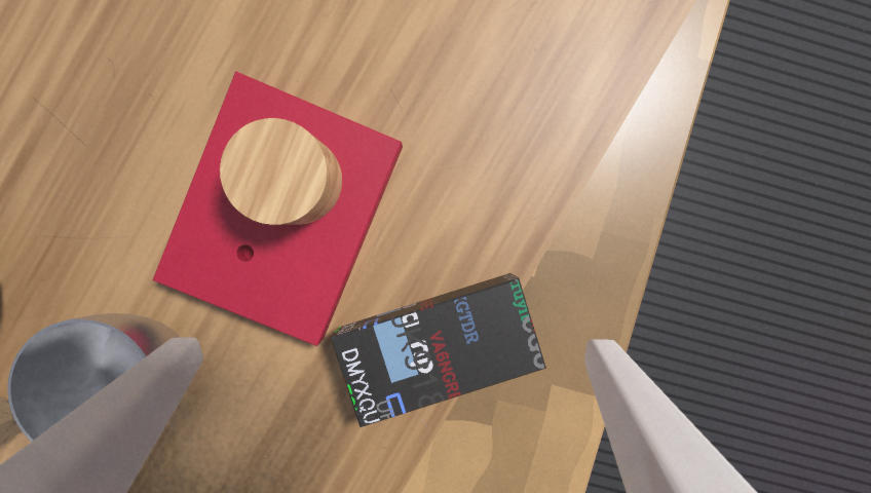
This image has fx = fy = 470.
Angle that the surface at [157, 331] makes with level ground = 79°
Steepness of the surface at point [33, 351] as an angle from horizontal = 88°
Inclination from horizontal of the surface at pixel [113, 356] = 0°
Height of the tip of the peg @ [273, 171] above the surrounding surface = 3.5 centimeters
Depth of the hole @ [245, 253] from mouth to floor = 0.9 centimeters
